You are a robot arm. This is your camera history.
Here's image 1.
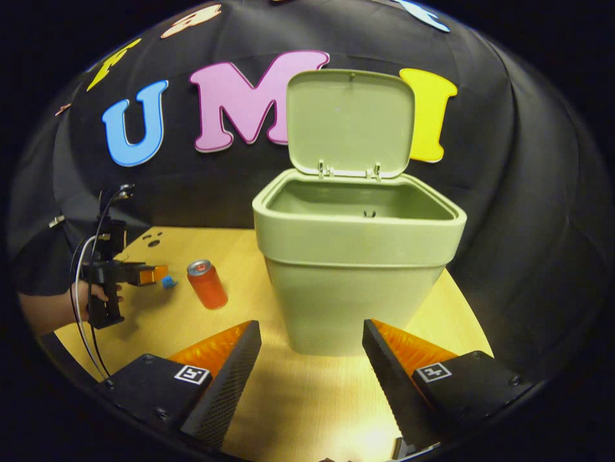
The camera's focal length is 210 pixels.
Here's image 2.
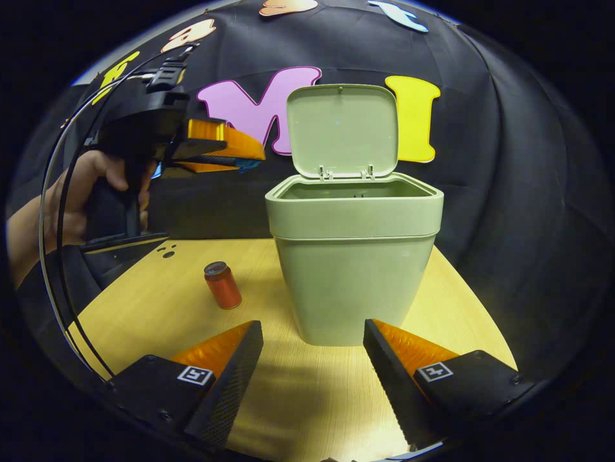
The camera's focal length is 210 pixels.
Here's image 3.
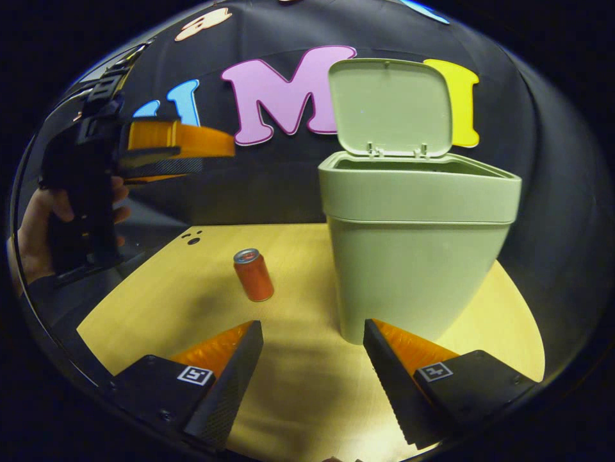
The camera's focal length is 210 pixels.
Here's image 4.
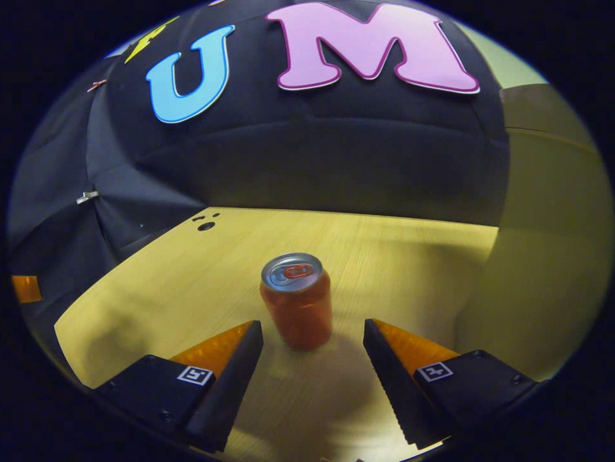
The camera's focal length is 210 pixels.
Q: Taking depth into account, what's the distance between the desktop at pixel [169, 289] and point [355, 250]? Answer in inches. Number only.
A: 14.8
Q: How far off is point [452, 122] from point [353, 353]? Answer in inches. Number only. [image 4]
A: 16.5
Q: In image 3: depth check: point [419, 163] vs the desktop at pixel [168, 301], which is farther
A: desktop at pixel [168, 301]
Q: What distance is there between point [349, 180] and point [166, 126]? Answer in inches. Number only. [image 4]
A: 20.7
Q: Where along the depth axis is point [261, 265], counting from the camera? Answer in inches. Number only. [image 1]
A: 21.3
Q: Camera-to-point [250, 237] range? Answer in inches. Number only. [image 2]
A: 29.7
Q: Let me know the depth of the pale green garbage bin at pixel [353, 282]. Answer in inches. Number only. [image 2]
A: 8.6
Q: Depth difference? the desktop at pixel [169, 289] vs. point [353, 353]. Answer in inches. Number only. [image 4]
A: 5.2
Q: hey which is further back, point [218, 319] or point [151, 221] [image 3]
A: point [151, 221]
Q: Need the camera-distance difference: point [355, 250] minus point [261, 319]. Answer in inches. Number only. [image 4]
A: 4.7
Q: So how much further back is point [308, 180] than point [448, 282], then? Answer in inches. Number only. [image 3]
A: 16.0
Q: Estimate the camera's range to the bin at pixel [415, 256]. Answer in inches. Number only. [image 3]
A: 6.1
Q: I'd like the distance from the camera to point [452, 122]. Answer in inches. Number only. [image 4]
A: 9.2
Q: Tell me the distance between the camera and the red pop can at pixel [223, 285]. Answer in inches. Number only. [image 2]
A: 15.7
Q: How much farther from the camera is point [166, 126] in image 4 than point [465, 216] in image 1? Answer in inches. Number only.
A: 10.2
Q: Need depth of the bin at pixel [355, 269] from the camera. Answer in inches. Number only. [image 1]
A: 6.3
